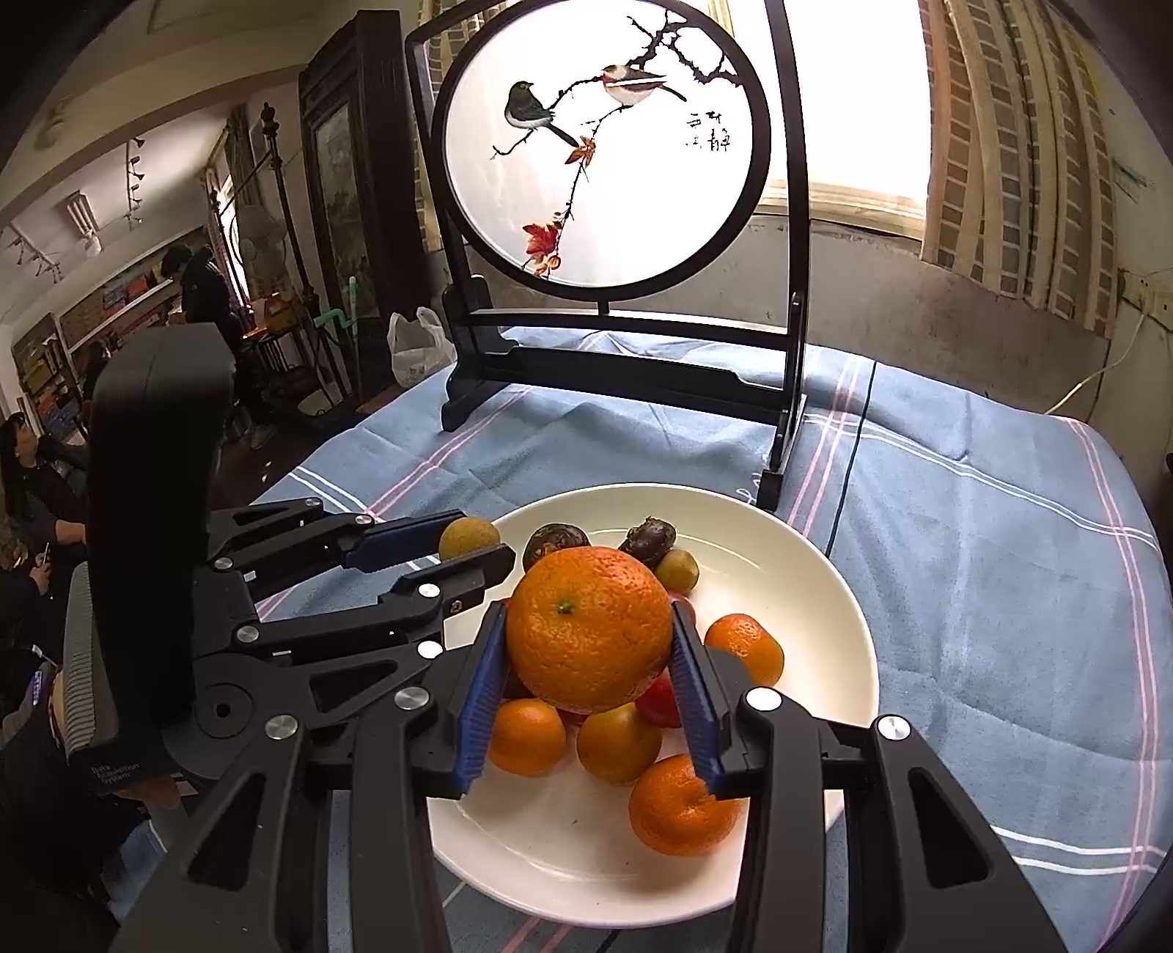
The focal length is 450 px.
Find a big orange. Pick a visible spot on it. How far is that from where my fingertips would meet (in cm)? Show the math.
Where the fingertips would meet: pixel (593, 623), depth ≈ 12.9 cm
Big orange: pixel (588, 627), depth ≈ 10.0 cm
Ahead = object depth − fingertip depth = 10.0 − 12.9 = -2.9 cm
Right of the fingertips ≈ -0.1 cm
Down from the fingertips ≈ -0.7 cm
Distance = √(ahead² + right² + down²) = √((-2.9)² + (-0.1)² + (-0.7)²) = 3.0 cm
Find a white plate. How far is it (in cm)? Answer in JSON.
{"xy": [551, 845], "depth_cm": 15.9}
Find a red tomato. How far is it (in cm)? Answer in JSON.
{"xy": [657, 703], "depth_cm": 16.8}
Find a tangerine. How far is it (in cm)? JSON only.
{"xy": [674, 812], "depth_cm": 13.9}
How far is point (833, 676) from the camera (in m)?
0.190
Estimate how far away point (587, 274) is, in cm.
35.9
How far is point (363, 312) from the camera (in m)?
1.457
